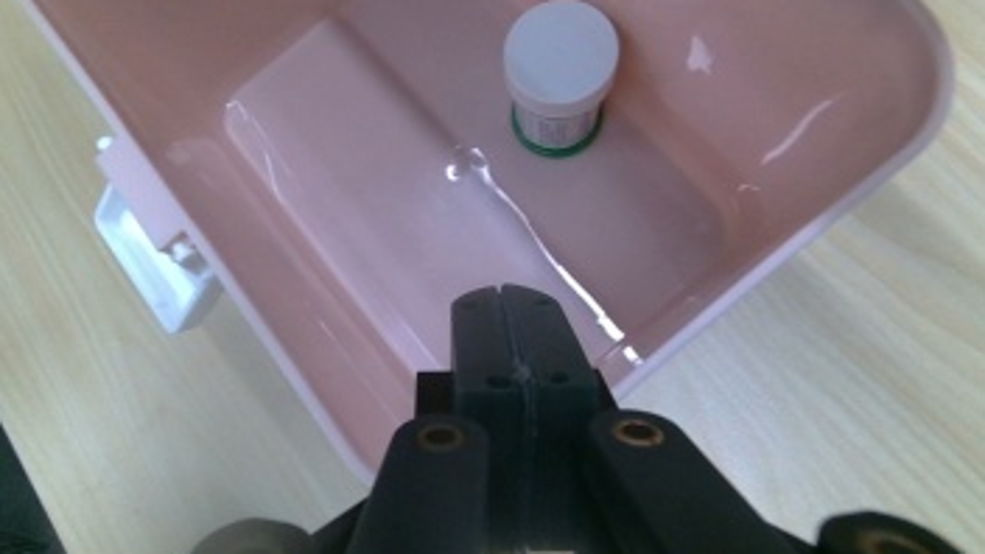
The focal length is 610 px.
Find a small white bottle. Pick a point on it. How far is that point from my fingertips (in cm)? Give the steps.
Where the fingertips would meet: pixel (494, 336), depth ≈ 11.2 cm
Small white bottle: pixel (561, 43), depth ≈ 21.4 cm
Ahead = object depth − fingertip depth = 21.4 − 11.2 = 10.2 cm
Right of the fingertips ≈ 3.2 cm
Down from the fingertips ≈ -9.7 cm
Distance = √(ahead² + right² + down²) = √(10.2² + 3.2² + (-9.7)²) = 14.4 cm
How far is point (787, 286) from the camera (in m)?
0.245
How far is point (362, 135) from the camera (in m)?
0.278
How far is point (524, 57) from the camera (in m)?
0.214
